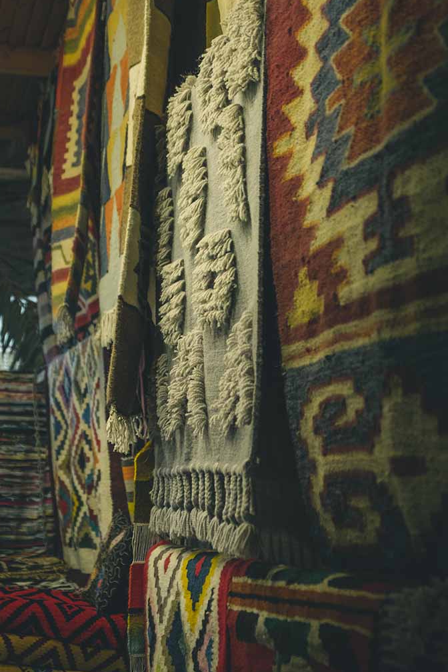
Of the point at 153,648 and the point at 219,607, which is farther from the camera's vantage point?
the point at 153,648

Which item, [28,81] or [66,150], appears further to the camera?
[28,81]

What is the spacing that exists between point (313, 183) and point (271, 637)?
1.87 ft

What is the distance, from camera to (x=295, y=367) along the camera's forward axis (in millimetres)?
1072

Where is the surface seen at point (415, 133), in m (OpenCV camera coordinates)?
(0.19, -0.20, 0.82)

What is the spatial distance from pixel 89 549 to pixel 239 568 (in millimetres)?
1912

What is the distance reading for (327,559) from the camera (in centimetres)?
102

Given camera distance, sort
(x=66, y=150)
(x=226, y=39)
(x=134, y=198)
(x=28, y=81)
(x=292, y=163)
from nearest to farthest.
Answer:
(x=292, y=163) < (x=226, y=39) < (x=134, y=198) < (x=66, y=150) < (x=28, y=81)

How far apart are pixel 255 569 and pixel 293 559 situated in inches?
2.2

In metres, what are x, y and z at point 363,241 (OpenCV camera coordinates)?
(0.16, -0.11, 0.91)

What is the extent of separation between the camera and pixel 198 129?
146 cm

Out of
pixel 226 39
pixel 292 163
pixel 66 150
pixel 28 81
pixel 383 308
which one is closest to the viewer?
pixel 383 308

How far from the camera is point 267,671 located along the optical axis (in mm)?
1009

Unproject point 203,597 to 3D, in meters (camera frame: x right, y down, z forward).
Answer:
(-0.03, 0.40, 1.22)

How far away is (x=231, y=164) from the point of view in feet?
4.12

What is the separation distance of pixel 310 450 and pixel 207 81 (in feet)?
2.34

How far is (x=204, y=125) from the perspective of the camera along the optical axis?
139 centimetres

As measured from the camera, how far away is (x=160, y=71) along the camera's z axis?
5.39 feet

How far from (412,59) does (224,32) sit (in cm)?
62

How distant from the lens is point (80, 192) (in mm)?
2358

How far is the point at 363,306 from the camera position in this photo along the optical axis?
901mm

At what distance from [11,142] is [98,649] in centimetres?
320

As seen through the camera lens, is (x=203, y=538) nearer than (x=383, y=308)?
No
